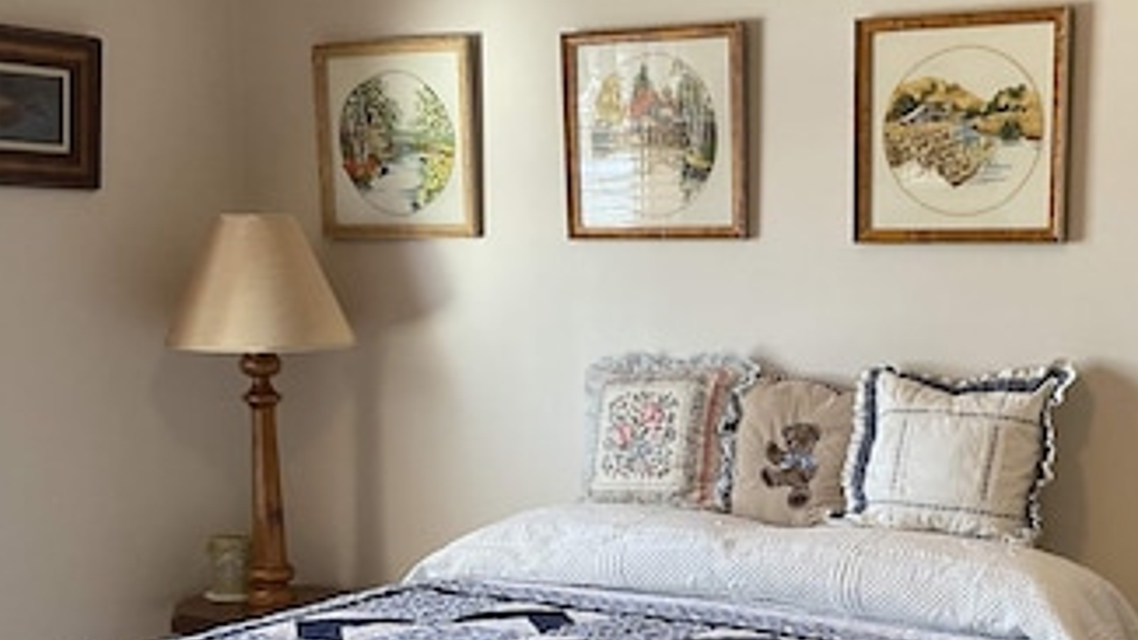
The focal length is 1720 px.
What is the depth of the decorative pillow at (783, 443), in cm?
339.5
